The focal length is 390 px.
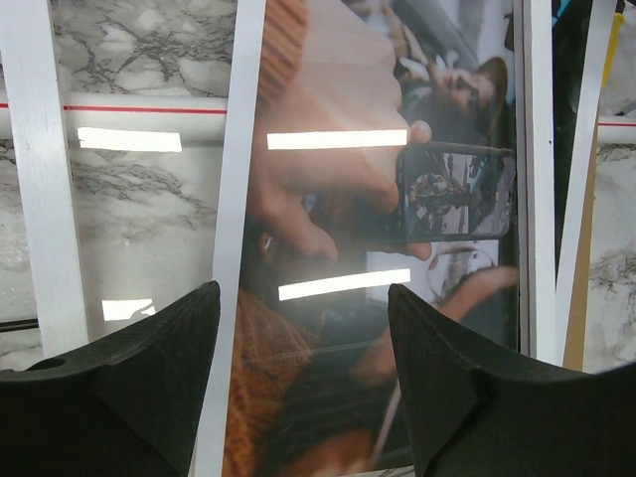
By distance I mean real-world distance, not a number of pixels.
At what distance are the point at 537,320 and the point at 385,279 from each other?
5.04 inches

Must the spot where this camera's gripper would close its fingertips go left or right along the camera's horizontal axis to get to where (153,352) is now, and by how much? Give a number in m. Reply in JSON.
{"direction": "left", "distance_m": 0.032}

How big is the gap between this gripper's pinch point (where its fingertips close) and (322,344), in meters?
0.119

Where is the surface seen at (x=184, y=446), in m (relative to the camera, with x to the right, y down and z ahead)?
(-0.039, 0.058, 0.109)

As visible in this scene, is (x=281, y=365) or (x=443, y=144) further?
(x=443, y=144)

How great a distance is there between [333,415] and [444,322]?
7.45 inches

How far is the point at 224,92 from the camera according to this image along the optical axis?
25.5 centimetres

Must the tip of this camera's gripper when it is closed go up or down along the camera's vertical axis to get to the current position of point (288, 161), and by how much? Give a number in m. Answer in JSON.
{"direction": "up", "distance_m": 0.069}

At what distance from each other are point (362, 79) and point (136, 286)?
0.637 feet

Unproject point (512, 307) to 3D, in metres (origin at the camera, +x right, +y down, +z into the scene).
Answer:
(0.154, 0.052, 0.313)

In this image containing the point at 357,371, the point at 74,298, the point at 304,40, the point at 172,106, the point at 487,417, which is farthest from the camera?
the point at 357,371

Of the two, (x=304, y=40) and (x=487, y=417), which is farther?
(x=304, y=40)

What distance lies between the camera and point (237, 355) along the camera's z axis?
238 mm

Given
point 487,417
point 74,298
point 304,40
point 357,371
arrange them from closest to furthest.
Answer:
1. point 487,417
2. point 74,298
3. point 304,40
4. point 357,371

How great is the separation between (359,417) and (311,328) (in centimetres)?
7.6

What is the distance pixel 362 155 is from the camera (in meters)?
0.259

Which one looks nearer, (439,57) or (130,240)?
(130,240)

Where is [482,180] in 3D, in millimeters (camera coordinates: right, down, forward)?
(122, -48, 295)

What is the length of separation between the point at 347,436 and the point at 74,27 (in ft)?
1.022

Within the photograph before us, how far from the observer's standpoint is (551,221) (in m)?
0.294

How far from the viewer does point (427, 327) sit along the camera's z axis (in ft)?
0.323

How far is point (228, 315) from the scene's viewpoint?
0.235 meters

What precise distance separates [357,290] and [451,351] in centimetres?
18.1

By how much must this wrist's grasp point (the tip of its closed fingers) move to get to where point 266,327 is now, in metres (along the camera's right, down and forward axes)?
(-0.027, 0.034, 0.094)

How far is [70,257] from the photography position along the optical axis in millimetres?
187

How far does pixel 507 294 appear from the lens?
31.1 cm

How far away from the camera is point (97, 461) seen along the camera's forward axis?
70 mm
